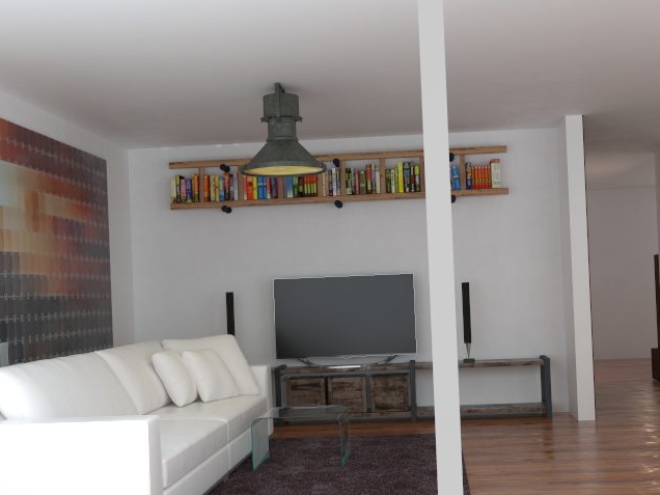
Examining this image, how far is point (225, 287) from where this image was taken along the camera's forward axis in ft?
27.3

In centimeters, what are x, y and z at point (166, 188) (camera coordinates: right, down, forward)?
(-147, -53, 843)

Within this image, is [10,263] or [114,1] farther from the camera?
[10,263]

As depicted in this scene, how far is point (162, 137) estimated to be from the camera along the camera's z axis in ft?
26.0

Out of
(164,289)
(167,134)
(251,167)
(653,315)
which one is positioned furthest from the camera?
(653,315)

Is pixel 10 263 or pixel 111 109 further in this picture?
pixel 111 109

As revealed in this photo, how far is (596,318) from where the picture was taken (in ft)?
43.9

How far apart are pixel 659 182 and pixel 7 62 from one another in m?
6.82

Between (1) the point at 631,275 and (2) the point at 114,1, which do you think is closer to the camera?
(2) the point at 114,1

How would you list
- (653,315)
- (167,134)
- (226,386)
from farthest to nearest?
1. (653,315)
2. (167,134)
3. (226,386)

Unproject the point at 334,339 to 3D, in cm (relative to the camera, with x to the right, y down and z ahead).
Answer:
(4, 81, 801)

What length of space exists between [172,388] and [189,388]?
0.12m

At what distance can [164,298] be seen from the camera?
8387mm

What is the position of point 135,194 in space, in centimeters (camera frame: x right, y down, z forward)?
(-176, -48, 846)

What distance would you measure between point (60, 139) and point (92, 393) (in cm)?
261

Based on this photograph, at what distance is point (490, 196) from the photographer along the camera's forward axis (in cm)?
811

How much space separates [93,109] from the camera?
672cm

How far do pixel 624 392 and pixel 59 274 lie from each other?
5.62 meters

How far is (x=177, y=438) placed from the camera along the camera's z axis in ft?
15.6

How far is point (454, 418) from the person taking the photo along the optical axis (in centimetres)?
315

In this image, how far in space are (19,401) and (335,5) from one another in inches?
94.4

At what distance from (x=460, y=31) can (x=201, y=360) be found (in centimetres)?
287

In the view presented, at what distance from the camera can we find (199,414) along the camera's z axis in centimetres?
568
